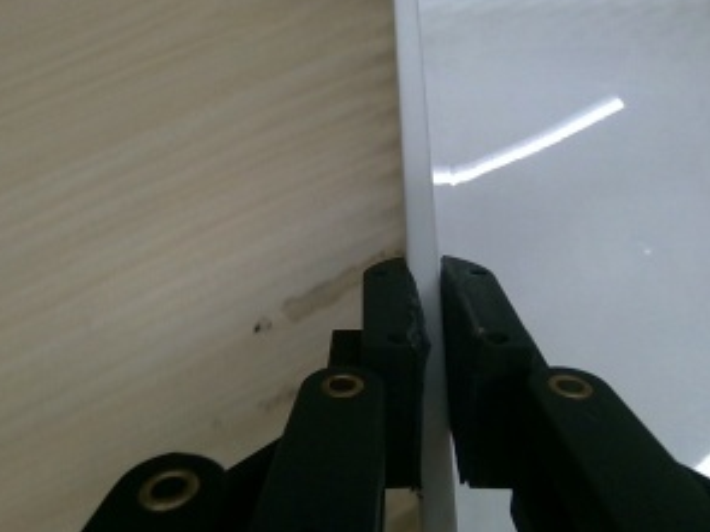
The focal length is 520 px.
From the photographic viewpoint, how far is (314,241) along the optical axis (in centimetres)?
18.2

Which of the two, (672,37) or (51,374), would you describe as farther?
(672,37)

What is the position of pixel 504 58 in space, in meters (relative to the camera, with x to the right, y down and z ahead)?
(0.060, -0.083, 0.206)

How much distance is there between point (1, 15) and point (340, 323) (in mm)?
200

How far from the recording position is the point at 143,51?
0.216m

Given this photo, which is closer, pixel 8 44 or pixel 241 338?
pixel 241 338

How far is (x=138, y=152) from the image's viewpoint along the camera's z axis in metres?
0.198

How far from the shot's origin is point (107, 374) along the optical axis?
0.168 meters

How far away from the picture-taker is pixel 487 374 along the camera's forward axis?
0.076 m

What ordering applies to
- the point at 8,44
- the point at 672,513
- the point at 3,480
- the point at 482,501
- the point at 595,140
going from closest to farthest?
the point at 672,513
the point at 482,501
the point at 3,480
the point at 595,140
the point at 8,44

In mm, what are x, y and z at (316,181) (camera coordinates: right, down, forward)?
(-14, -31, 190)

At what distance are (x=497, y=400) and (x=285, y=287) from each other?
0.359ft

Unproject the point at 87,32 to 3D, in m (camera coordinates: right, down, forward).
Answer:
(-0.111, -0.098, 0.221)

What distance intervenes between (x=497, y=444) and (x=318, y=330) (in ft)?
0.320

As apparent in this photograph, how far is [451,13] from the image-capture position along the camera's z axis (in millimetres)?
216

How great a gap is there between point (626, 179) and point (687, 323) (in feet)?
0.180

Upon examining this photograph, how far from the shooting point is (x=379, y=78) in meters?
0.206

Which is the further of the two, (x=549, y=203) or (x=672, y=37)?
(x=672, y=37)

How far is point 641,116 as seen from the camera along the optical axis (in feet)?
0.634

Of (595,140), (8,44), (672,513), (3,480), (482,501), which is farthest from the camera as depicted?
(8,44)

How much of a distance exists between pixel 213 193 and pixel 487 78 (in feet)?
0.375

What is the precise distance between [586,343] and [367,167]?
0.316 feet

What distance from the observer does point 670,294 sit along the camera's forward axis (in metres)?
0.168
